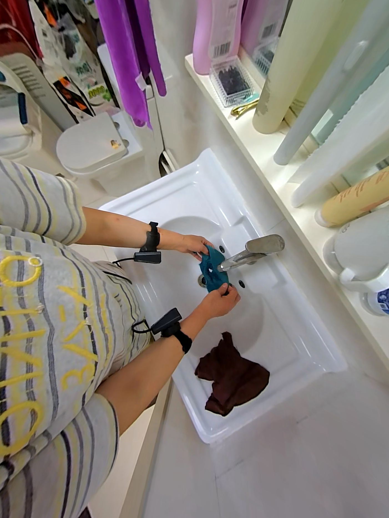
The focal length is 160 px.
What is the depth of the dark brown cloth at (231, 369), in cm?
52.7
